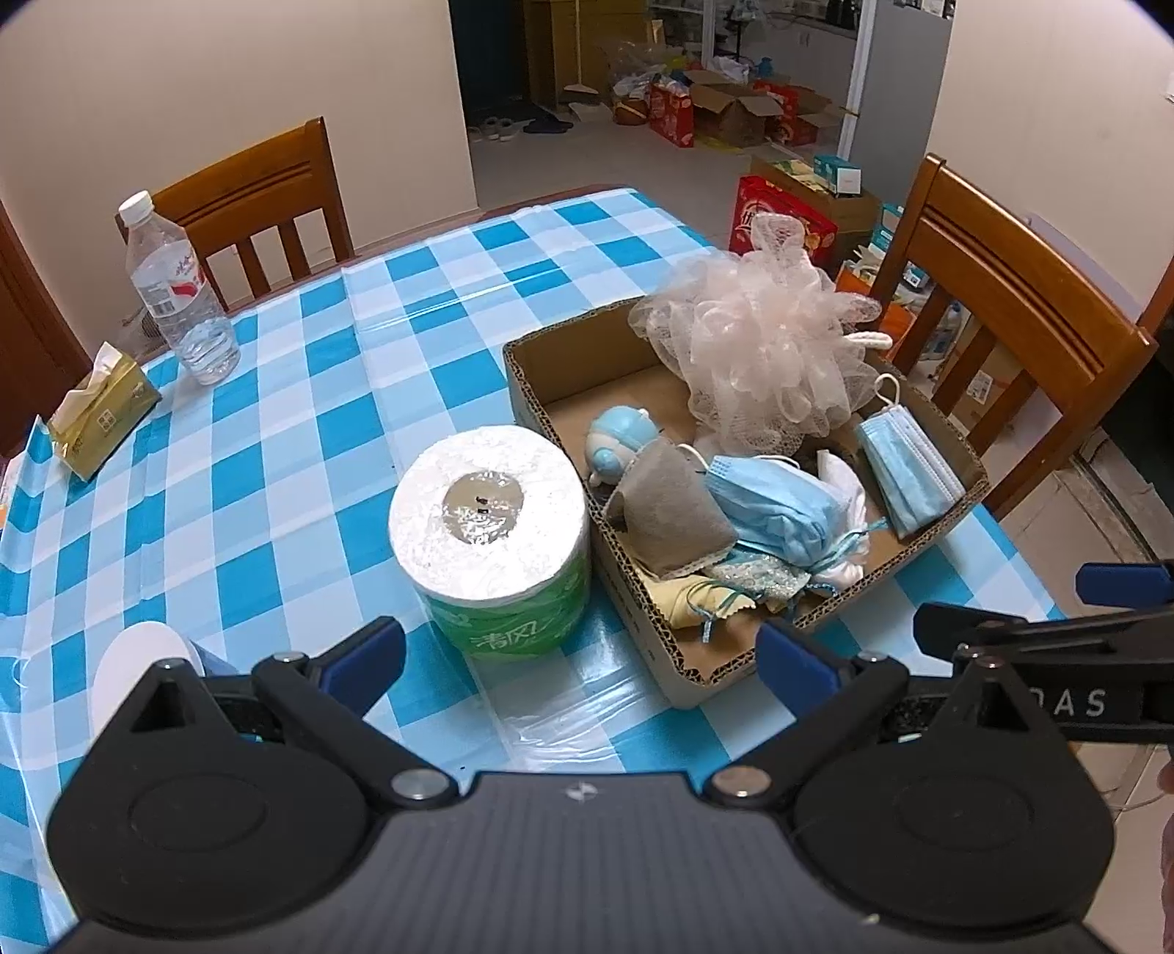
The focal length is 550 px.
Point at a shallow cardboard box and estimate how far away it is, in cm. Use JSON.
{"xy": [946, 517], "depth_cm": 28.4}
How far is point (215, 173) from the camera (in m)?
0.616
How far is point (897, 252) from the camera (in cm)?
60.2
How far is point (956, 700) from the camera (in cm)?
6.6
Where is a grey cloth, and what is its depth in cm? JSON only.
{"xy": [672, 505], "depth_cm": 30.1}
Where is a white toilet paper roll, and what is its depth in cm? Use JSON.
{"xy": [489, 525], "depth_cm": 25.0}
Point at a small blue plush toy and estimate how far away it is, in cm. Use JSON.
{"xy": [616, 439], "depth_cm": 32.4}
